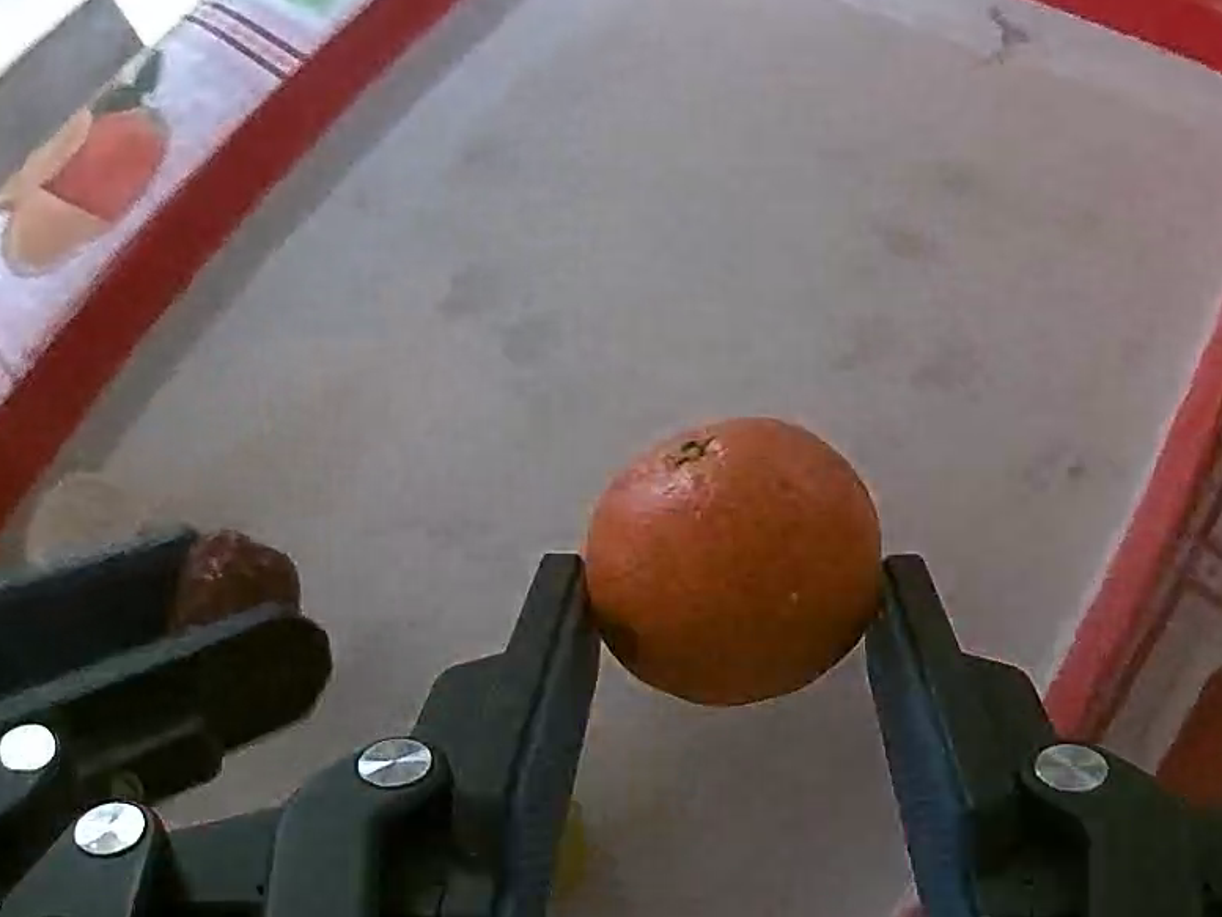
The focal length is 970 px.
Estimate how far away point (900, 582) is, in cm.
11.0
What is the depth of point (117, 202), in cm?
23.4
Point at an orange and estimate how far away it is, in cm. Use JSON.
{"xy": [732, 551], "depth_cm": 10.4}
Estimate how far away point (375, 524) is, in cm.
17.0
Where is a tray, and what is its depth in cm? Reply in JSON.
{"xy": [670, 147], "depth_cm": 20.7}
